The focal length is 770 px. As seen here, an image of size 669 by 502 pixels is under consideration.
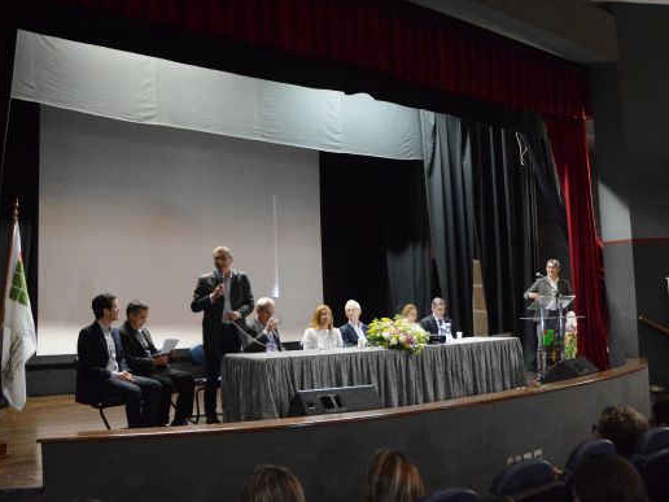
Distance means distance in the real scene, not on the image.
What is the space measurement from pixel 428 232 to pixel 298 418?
6.19 meters

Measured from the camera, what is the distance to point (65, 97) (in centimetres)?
643

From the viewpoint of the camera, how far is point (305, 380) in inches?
214

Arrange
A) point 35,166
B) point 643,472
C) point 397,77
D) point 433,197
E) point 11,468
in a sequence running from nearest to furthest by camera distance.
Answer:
point 643,472, point 11,468, point 397,77, point 35,166, point 433,197

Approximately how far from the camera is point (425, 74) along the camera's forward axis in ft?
21.0

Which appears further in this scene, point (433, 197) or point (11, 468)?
point (433, 197)

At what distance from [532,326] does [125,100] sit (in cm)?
577

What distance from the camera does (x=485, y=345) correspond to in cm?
682

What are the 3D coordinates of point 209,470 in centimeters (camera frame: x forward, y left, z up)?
(366, 59, -103)

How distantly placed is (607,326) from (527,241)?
221cm

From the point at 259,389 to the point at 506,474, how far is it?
2792 mm

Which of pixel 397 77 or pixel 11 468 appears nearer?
pixel 11 468

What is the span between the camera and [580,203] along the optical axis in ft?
26.1

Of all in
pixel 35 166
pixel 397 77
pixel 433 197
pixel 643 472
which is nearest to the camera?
pixel 643 472

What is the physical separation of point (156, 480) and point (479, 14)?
4.62 metres

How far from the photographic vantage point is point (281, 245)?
9.16 metres

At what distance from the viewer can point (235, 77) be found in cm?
755

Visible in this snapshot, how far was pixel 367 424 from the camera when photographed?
13.4ft

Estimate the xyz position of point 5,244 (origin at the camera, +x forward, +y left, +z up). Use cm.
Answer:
(724, 303, 6)

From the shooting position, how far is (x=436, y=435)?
4331 mm

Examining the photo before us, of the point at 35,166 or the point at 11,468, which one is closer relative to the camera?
the point at 11,468

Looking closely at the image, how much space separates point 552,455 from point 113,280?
470 cm

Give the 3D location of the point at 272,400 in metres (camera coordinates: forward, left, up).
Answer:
(5.23, 0.41, -1.00)
